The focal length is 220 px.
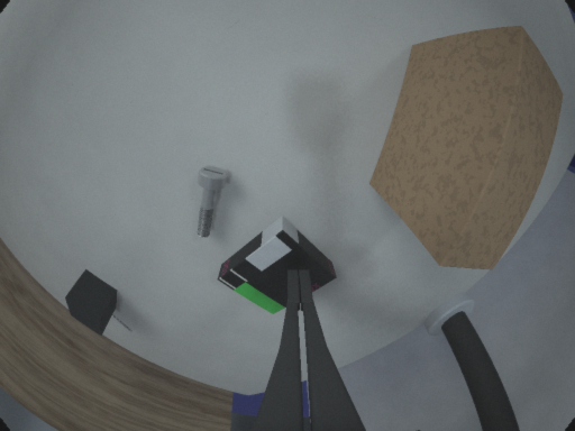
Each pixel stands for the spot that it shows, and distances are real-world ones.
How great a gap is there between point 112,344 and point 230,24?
62.7cm

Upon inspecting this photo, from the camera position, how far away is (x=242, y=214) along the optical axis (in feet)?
0.521

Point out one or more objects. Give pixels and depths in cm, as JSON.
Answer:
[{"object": "cube", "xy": [92, 302], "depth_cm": 16.8}, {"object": "bolt", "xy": [210, 182], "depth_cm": 12.5}, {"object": "box", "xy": [271, 265], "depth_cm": 15.7}]

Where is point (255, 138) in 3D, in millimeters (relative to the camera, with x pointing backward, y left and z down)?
(-132, 20, -49)

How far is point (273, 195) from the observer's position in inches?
5.99

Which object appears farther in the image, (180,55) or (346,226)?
(346,226)

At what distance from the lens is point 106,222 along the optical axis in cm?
15.7

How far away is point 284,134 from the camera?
13.1 centimetres

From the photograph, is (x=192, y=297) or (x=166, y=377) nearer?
(x=192, y=297)

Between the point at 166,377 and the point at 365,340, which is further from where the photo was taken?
the point at 166,377

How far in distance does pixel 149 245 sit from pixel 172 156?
0.090m

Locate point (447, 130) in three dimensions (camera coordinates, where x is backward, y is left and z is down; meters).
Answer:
(-0.076, -0.073, -0.039)

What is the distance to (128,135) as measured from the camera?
122mm

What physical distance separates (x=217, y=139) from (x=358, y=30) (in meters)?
0.117

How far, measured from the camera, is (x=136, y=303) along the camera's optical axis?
0.216 m

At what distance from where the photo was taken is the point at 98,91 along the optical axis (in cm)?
10.1

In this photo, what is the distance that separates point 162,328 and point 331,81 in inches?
13.39

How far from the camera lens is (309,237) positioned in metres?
0.171
